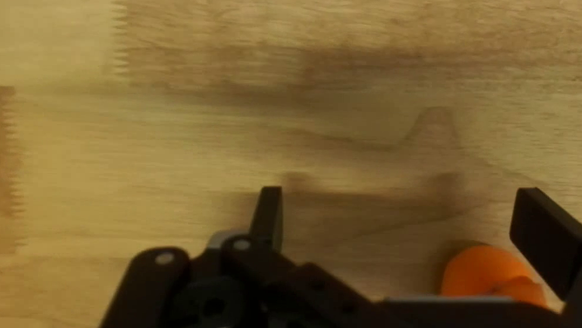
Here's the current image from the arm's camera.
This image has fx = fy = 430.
range the orange rubber duck at (482, 274) to the spot at pixel (322, 217): 70 mm.
depth to the spot at pixel (303, 192): 193 mm.
less depth (the spot at pixel (565, 102) vs the spot at pixel (75, 203)): The spot at pixel (565, 102).
the spot at pixel (436, 169) depth (from camera): 185 mm.
the orange rubber duck at (482, 274) distance to camera: 167 mm.
the spot at pixel (322, 217)/the spot at pixel (201, 274) closer to camera: The spot at pixel (201, 274).
sensor-to-spot at pixel (99, 250) distance: 206 mm.
